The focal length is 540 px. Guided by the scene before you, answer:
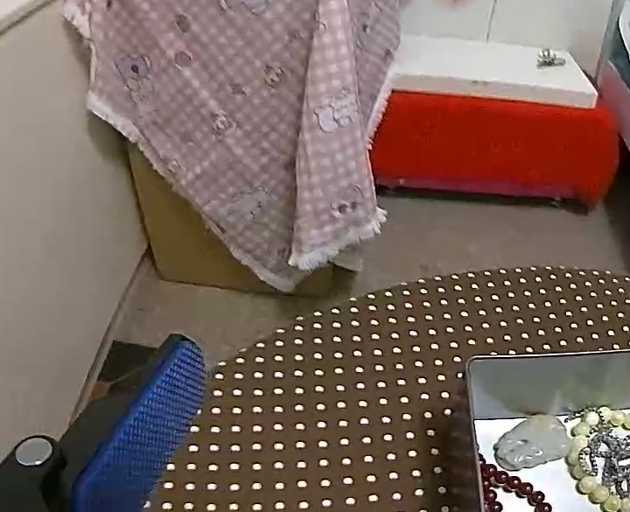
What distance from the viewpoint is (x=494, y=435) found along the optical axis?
272 mm

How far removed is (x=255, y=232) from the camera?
3.516 feet

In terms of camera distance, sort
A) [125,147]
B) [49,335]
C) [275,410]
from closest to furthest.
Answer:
[275,410]
[49,335]
[125,147]

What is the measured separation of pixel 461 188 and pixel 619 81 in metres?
0.558

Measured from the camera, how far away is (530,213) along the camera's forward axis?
1.468m

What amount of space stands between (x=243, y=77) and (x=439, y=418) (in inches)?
29.05

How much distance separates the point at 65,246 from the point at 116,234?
0.209 metres

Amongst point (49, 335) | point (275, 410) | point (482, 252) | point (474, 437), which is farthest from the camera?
point (482, 252)

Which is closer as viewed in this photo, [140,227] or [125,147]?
[125,147]

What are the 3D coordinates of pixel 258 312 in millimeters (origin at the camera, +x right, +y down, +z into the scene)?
(-132, 129, 1244)

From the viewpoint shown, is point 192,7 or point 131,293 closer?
point 192,7

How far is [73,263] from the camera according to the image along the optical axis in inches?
37.67

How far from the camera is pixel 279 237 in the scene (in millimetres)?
1065

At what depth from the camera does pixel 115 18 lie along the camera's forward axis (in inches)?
33.38

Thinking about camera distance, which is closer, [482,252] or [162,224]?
[162,224]

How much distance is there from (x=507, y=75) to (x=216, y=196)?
0.817 metres

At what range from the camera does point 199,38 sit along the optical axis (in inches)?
33.80

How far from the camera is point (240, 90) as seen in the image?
0.900m

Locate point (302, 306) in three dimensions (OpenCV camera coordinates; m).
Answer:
(-0.031, 0.117, 1.257)

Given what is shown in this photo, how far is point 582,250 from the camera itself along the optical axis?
135.0cm

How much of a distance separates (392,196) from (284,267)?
0.514m

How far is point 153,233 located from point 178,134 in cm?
31.4

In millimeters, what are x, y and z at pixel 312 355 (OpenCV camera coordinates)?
(-2, 60, 324)
